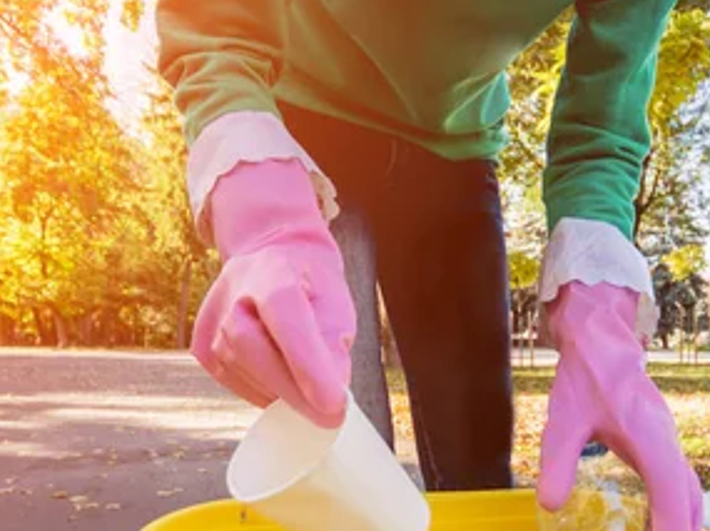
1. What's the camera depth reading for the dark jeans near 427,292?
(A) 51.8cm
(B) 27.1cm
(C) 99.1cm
C
